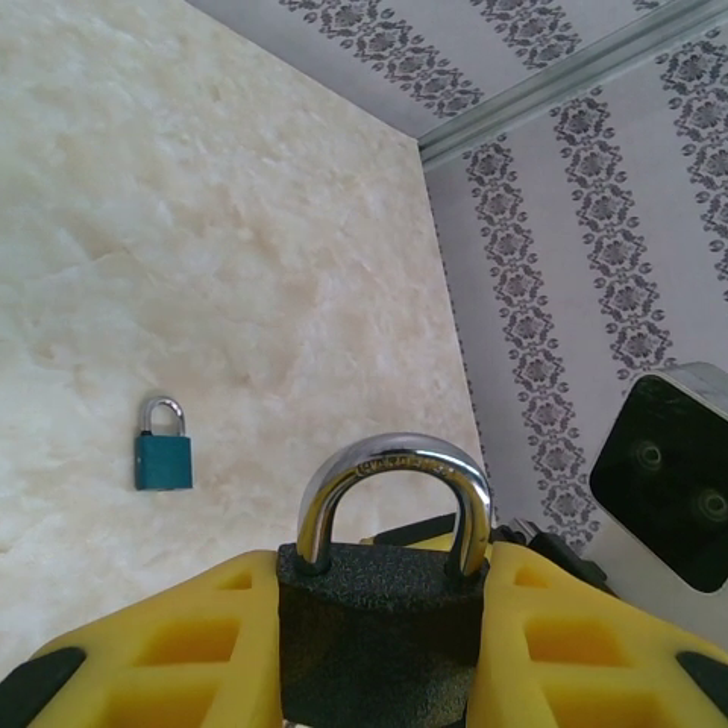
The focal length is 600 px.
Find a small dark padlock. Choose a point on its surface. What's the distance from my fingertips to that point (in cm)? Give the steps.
Where the fingertips would meet: pixel (377, 586), depth: about 9.4 cm
Small dark padlock: pixel (379, 621), depth: about 7.7 cm
Forward = object depth - fingertip depth = 7.7 - 9.4 = -1.7 cm
Right of the fingertips: about 0.0 cm
Down from the fingertips: about -0.2 cm
Straight-line distance = sqrt(forward^2 + right^2 + down^2) = sqrt((-1.7)^2 + 0.0^2 + (-0.2)^2) = 1.7 cm
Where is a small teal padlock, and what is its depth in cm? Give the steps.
Pixel: (164, 455)
Edge pixels: (163, 398), (163, 489)
Size in pixels = 489 - 398 = 91 px
True size: about 6.1 cm
Depth = focal length * true size / size in pixels = 600 * 6.1 / 91 = 40.2 cm
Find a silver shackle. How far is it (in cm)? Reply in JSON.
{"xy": [401, 451], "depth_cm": 7.5}
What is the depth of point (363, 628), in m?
0.077
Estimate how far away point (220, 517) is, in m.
0.423
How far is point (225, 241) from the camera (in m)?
0.490
